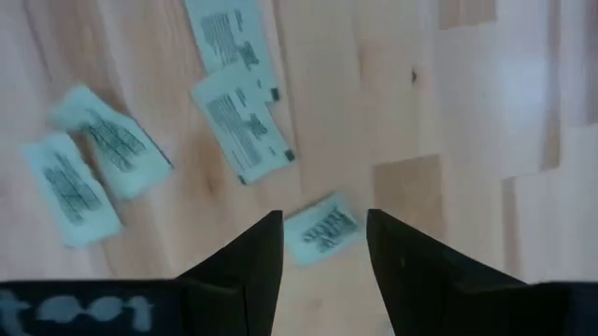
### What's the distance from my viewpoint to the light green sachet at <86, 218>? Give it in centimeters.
About 16.8 cm

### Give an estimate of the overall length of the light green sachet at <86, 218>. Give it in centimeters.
About 6.1 cm

